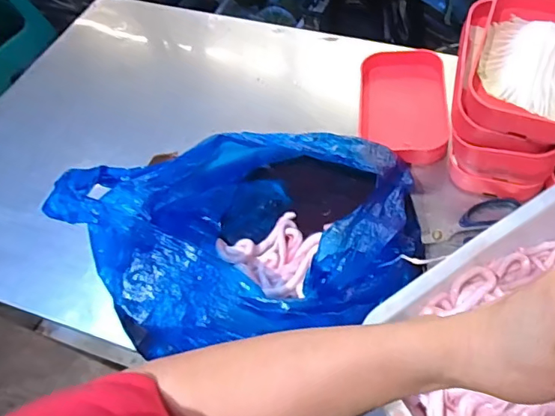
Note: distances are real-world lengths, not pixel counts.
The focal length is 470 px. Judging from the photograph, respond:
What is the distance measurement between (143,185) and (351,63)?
39.0 cm

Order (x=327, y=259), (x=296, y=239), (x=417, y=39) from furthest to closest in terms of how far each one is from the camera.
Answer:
(x=417, y=39), (x=296, y=239), (x=327, y=259)

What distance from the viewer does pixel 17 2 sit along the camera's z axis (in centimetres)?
220.1

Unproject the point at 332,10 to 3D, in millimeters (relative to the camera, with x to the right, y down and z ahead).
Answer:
(194, -689, 1619)

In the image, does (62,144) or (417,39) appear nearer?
(62,144)

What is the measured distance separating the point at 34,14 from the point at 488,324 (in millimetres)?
2489

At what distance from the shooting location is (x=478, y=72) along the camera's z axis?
0.471 meters

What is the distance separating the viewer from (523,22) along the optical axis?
1.623ft

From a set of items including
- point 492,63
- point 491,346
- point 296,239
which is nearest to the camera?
point 491,346

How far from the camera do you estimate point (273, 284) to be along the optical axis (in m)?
0.550

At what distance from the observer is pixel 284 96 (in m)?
0.762

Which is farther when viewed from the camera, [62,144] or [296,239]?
[62,144]

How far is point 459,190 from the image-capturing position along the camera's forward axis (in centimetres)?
58.8

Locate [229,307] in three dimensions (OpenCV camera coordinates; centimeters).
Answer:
(-3.9, 8.7, 43.6)

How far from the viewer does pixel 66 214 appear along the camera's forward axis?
0.509 metres

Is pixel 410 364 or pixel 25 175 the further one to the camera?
pixel 25 175

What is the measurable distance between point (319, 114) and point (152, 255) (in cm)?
37.5

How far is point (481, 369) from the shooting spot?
0.249 metres

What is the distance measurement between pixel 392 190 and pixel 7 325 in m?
1.417

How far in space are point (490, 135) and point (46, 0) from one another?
253.1 cm

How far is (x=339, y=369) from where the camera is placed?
0.927 feet

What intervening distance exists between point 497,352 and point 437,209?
1.144ft

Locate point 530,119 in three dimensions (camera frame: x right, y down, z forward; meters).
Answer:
(0.246, -0.087, 0.423)
